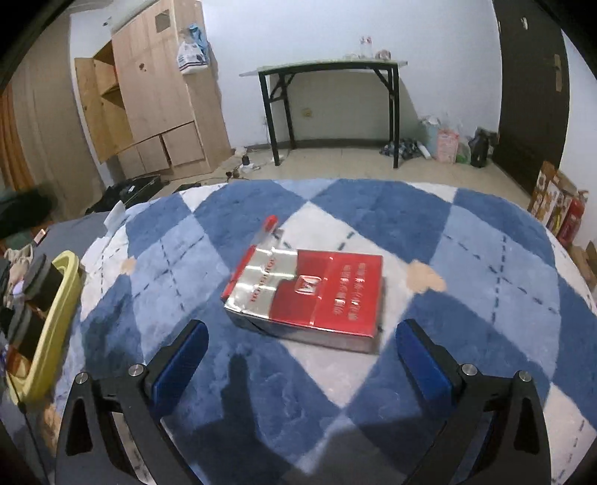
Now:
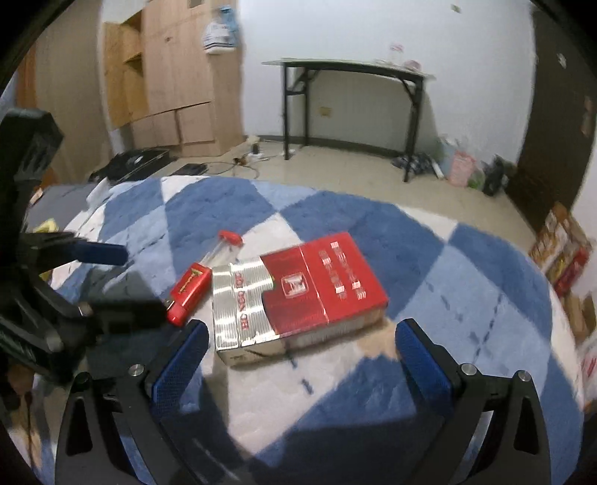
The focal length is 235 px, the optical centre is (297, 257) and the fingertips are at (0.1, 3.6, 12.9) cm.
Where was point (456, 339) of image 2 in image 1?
[478, 272]
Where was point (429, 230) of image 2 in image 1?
[436, 197]
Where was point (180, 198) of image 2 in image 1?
[207, 205]
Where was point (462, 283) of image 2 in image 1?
[472, 232]
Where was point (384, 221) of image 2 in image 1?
[398, 195]
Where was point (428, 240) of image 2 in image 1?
[437, 204]
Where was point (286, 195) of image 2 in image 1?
[309, 187]
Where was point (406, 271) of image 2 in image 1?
[426, 229]
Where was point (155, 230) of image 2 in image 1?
[191, 235]
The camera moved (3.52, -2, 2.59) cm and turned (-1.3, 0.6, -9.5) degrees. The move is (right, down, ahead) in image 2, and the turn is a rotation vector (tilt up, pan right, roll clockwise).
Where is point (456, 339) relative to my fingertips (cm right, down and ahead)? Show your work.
Match in image 1: (478, 272)
Lens distortion: too large to triangulate
Depth ≈ 12.0 cm
Right of the camera ≈ 10.3 cm
Down from the camera ≈ 5.3 cm
Offset = (right, down, depth) - fingertips = (10.3, 5.3, 12.0) - (0.1, 3.6, 12.9) = (10.2, 1.7, -0.9) cm
Would the fingertips close on that exact spot? no
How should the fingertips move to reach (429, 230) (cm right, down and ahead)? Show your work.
Match in image 1: (436, 197)
Lens distortion: too large to triangulate
Depth ≈ 18.8 cm
Right of the camera ≈ 12.0 cm
Down from the camera ≈ -2.5 cm
Offset = (right, down, depth) - fingertips = (12.0, -2.5, 18.8) - (0.1, 3.6, 12.9) = (11.9, -6.1, 5.9) cm
Would the fingertips close on that exact spot? no
